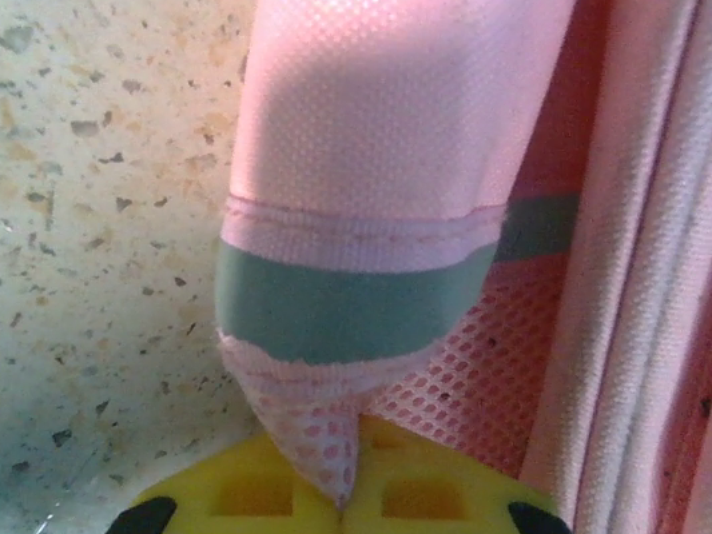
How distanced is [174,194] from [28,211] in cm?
2.2

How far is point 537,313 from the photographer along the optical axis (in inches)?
3.92

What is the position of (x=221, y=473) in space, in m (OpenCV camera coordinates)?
(-0.018, 0.028, 0.070)

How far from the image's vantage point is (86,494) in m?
0.09

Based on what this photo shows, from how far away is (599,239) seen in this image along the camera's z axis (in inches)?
3.41

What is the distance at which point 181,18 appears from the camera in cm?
8.0

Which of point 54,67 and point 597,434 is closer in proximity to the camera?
point 54,67

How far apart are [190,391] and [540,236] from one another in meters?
0.07

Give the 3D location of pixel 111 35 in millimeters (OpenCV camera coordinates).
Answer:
(-36, -35, 74)

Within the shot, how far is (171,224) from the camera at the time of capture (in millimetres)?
86

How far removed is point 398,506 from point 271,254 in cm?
3.9

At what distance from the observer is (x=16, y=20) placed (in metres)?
0.07

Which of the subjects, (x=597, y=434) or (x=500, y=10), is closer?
(x=500, y=10)

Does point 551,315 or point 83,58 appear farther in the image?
point 551,315

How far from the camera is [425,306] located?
0.224 feet

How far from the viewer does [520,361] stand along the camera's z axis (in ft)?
0.33

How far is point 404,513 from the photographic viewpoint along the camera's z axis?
0.07 m

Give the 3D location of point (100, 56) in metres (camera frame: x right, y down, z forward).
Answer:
(-0.038, -0.031, 0.074)

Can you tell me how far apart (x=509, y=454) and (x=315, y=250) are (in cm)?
6.9
